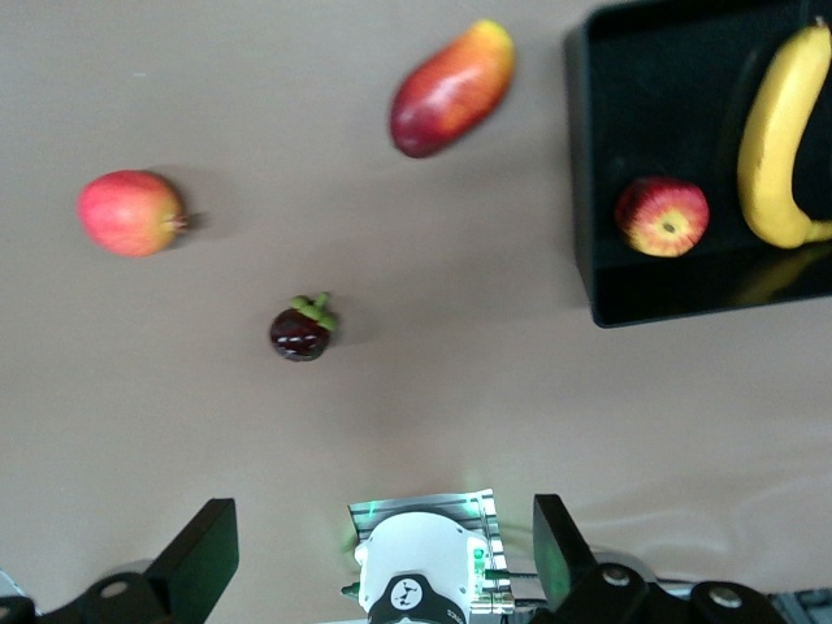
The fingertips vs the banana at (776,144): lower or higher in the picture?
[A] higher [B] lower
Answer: [B] lower
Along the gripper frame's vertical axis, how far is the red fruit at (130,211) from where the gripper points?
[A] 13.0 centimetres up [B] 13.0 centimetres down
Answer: [A] 13.0 centimetres up
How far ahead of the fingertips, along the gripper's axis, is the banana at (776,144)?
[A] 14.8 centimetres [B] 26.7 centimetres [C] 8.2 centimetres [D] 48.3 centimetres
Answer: [B] 26.7 centimetres
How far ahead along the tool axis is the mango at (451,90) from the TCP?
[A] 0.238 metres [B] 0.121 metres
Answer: [A] 0.238 metres
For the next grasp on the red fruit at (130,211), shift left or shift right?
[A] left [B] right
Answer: [A] left
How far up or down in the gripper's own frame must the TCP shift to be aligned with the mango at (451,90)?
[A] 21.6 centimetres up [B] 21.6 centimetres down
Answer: [A] 21.6 centimetres up
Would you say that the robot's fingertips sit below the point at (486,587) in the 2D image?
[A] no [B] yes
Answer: [A] no
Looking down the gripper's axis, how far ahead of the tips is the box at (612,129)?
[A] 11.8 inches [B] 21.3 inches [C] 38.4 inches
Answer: [A] 11.8 inches
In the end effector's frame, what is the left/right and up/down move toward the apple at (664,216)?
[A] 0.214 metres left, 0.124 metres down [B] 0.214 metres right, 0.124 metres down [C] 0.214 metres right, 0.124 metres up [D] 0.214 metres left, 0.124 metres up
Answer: [C] 0.214 metres right, 0.124 metres up
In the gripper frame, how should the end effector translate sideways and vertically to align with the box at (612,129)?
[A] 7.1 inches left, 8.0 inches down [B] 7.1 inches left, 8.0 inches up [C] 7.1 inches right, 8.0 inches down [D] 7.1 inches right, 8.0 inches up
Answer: [D] 7.1 inches right, 8.0 inches up
